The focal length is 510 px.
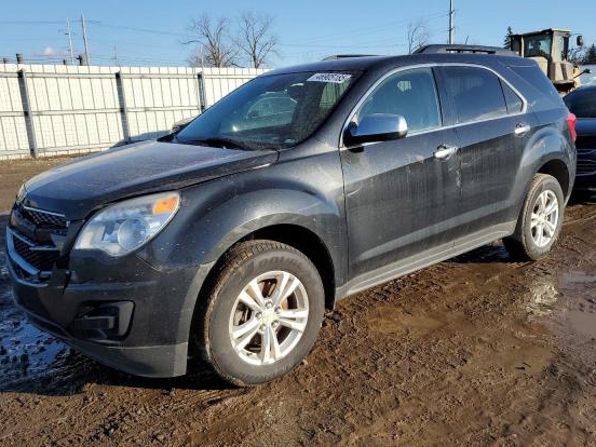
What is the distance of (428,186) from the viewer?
352 centimetres

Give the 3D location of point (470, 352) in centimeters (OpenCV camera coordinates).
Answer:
(108, 81, 322)

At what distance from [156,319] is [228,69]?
18.6 metres

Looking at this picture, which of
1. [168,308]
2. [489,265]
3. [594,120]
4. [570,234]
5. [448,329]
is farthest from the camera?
[594,120]

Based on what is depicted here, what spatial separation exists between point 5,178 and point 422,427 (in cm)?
1229

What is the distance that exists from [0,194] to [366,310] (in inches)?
337

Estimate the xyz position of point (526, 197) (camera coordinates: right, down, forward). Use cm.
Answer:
(196, -23, 441)

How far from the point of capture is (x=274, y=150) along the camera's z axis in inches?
119

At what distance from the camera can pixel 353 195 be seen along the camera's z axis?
3113mm

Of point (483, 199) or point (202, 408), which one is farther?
point (483, 199)

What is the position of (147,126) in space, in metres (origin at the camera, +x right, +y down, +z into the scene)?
(-5.39, -3.46, 18.14)

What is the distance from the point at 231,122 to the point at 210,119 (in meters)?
0.32

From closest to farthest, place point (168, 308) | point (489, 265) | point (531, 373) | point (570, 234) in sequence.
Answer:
point (168, 308) → point (531, 373) → point (489, 265) → point (570, 234)

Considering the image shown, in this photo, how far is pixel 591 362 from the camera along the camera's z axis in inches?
120

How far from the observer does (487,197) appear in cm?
399

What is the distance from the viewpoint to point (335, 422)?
8.36 feet

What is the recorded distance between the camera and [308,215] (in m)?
2.89

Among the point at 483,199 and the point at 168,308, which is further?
the point at 483,199

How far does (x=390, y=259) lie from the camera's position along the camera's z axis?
3.41 m

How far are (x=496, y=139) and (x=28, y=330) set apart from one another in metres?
3.81

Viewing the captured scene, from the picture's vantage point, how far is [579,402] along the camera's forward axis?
2.66 metres

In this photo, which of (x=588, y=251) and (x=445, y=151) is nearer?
(x=445, y=151)

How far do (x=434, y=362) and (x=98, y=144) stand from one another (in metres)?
16.4
